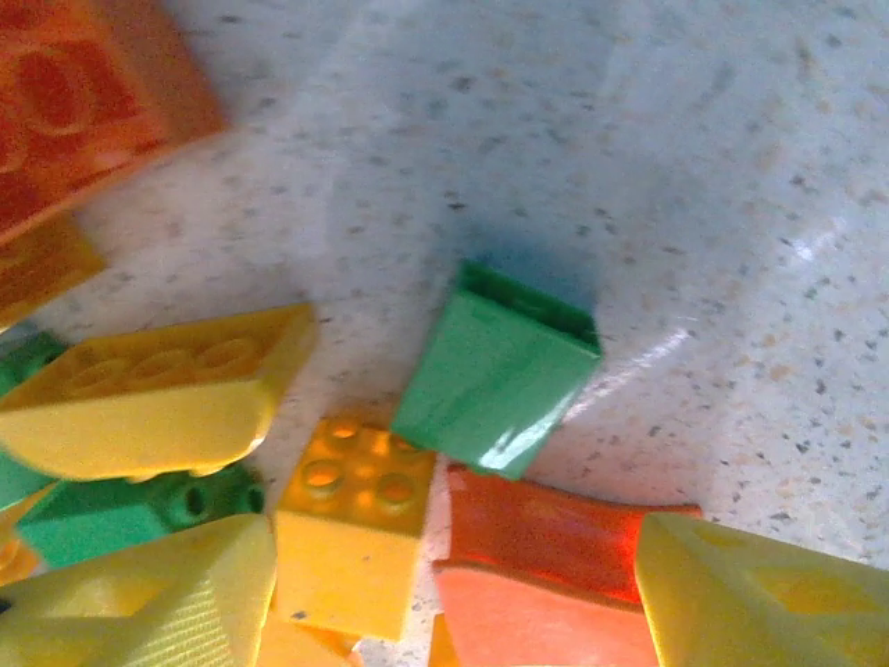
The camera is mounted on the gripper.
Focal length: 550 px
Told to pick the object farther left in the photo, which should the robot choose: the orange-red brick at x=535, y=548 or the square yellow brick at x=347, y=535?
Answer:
the square yellow brick
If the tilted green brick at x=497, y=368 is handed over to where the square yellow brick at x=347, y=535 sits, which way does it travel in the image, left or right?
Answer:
left
